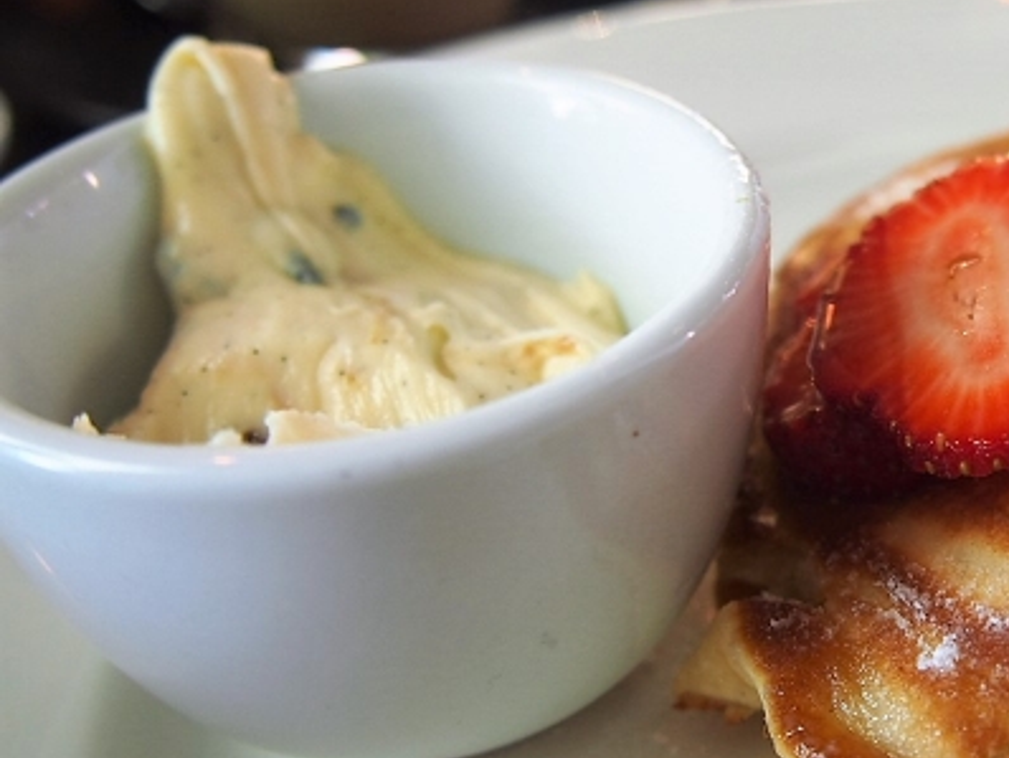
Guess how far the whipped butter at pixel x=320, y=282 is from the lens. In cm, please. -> About 21.0 centimetres
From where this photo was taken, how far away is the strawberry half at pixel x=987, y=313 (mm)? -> About 194 millimetres
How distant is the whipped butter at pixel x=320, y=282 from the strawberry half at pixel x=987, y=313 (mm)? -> About 65 millimetres
